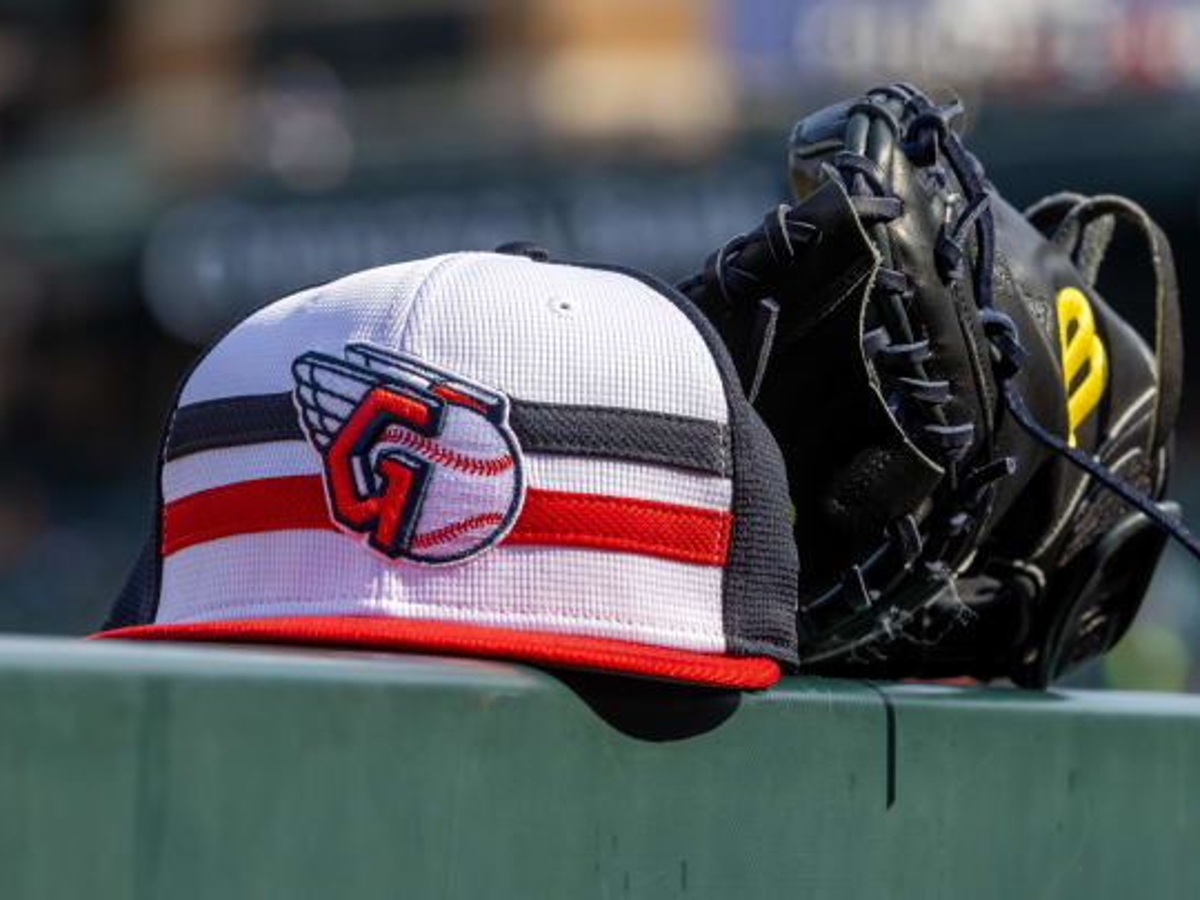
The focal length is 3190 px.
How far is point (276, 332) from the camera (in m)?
0.92
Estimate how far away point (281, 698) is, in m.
0.78
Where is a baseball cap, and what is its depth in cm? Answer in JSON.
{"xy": [474, 476], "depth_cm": 87.4}
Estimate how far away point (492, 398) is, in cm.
87.7
